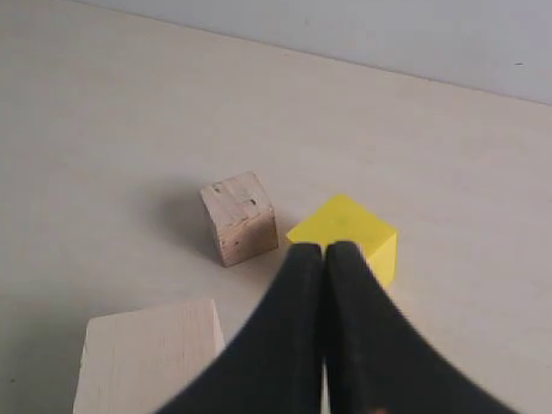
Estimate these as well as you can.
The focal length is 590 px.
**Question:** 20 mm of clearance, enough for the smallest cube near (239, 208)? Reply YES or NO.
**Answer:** NO.

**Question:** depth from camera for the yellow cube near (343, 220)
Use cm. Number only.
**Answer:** 45.1

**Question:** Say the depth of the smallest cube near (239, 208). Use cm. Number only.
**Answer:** 48.2

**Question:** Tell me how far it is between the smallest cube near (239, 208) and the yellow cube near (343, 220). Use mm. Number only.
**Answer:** 89

